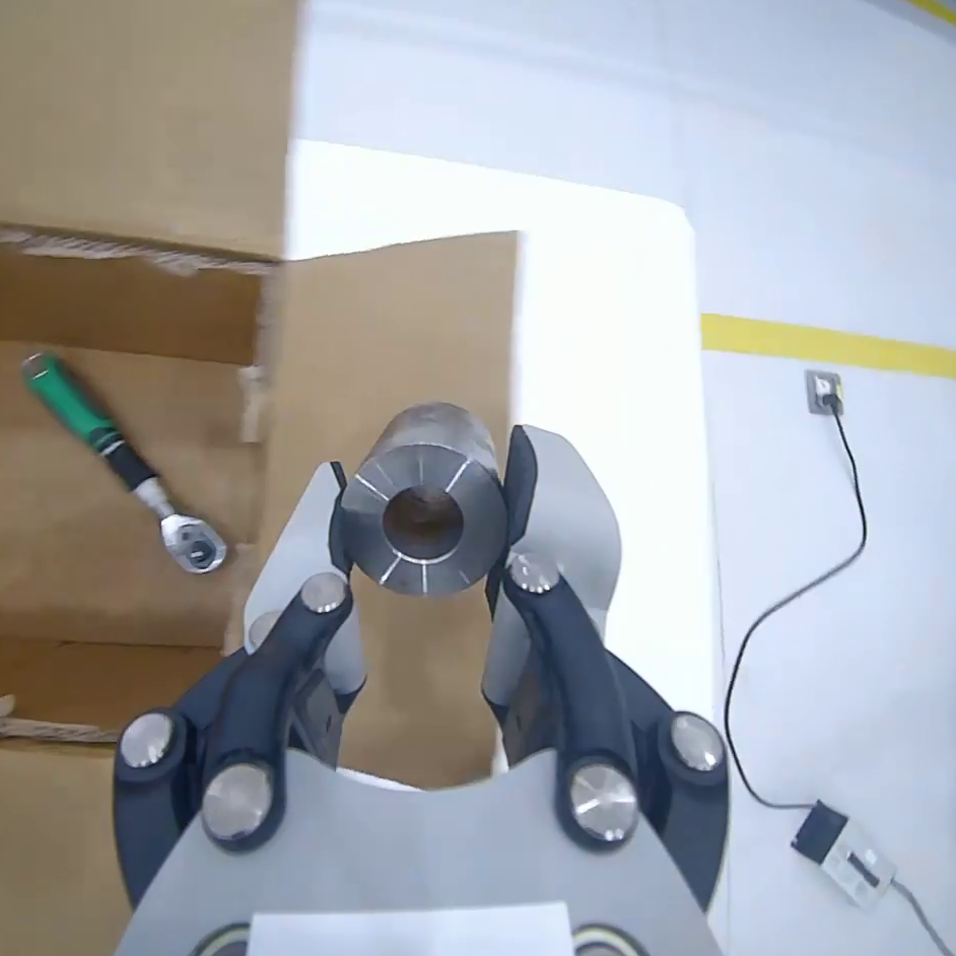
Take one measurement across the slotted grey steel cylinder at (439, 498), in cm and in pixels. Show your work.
True span ≈ 3.4 cm
Endpoints: (344, 517), (500, 487)
Span in the image = sqrt((500 - 344)^2 + (517 - 487)^2) = 159 px
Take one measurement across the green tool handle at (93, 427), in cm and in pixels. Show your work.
True span ≈ 12.0 cm
Endpoints: (29, 357), (143, 482)
Span in the image = sqrt((143 - 29)^2 + (482 - 357)^2) = 169 px
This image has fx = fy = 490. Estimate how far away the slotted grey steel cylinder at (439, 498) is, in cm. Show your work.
Depth = focal length * true span / span in the image = 490 * 3.4 / 159 = 10.5 cm
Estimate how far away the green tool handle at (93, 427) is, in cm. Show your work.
Depth = focal length * true span / span in the image = 490 * 12.0 / 169 = 34.8 cm
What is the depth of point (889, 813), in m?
1.041
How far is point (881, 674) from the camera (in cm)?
110.3
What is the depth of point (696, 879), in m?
0.058
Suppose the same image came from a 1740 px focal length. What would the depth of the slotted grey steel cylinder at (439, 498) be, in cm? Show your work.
Depth = focal length * true span / span in the image = 1740 * 3.4 / 159 = 37.2 cm
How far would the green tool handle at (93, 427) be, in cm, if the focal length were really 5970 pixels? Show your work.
Depth = focal length * true span / span in the image = 5970 * 12.0 / 169 = 423.9 cm
